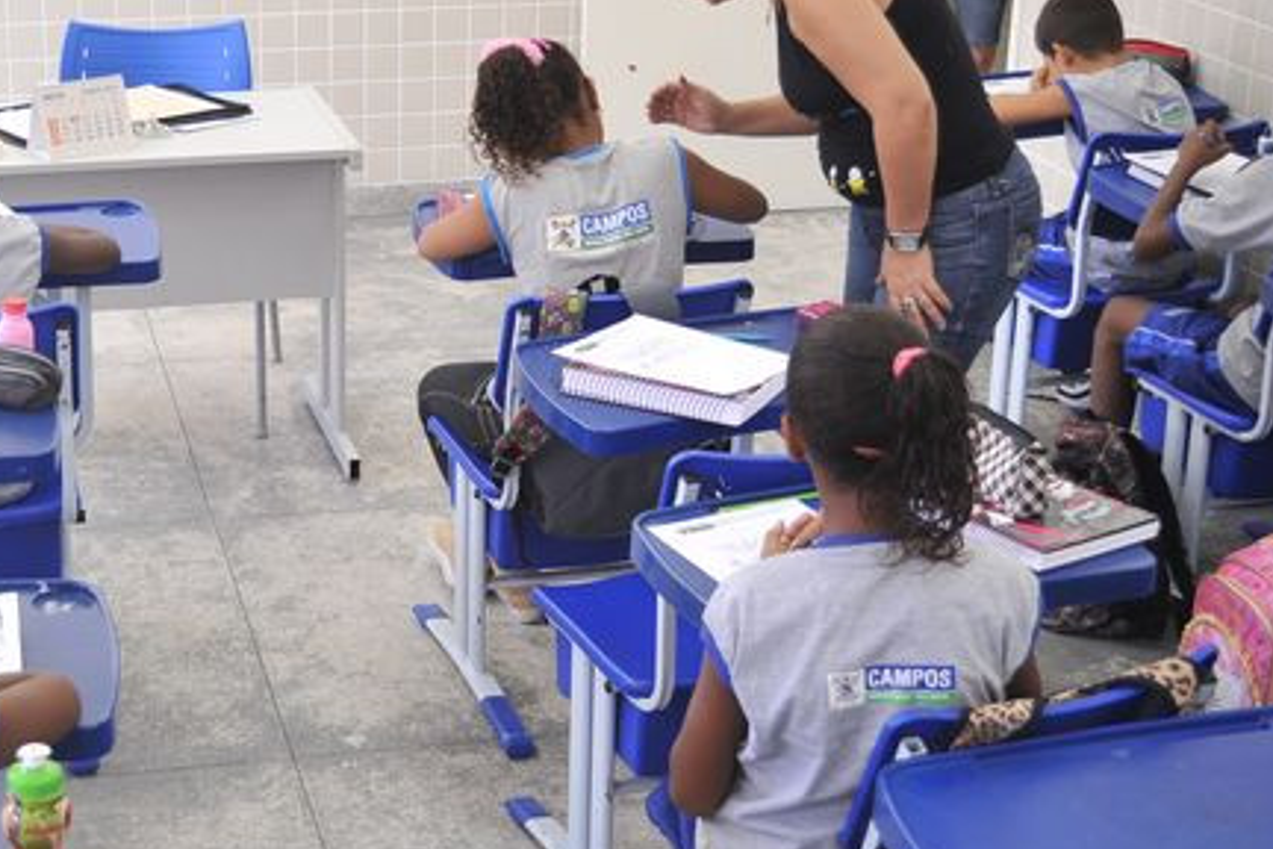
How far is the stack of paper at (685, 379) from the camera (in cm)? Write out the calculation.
Opposite edges: (559, 348), (780, 393)
Physical span ≈ 36.1 cm
Apparent span = √((780 − 559)² + (393 − 348)²) = 226 px
Focal length ≈ 2300 px
Depth = focal length × physical span / apparent span = 2300 × 36.1 / 226 = 367.4 cm
